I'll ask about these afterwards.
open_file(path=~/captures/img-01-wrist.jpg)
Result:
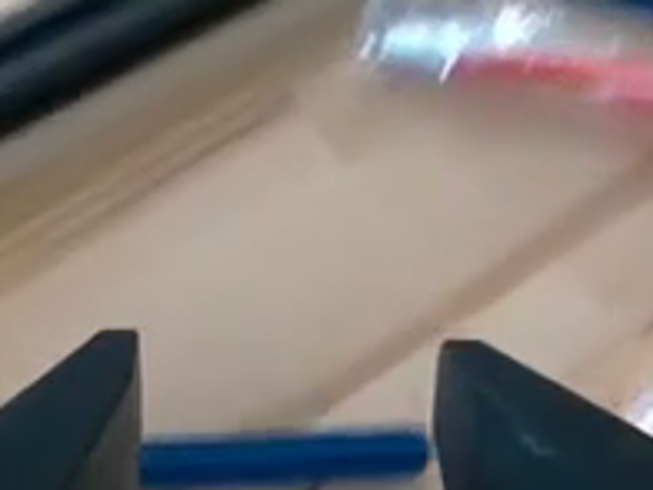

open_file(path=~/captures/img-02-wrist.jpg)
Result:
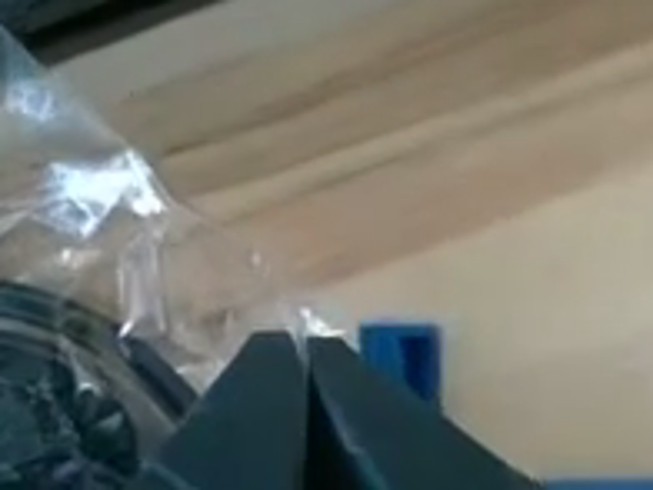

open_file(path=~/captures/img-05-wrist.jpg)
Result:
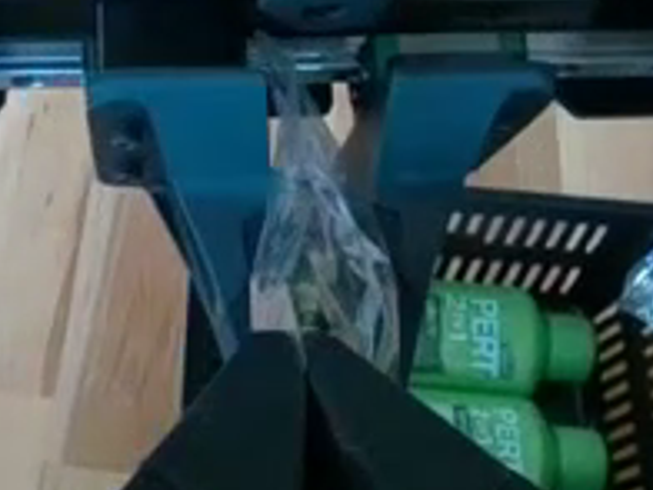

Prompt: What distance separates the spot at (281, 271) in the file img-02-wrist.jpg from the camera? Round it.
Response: Estimated at 12 centimeters.

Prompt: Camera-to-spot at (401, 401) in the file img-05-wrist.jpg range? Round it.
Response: It's 9 centimeters away.

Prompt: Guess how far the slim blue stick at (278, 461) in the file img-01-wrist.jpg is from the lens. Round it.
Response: Close to 22 centimeters.

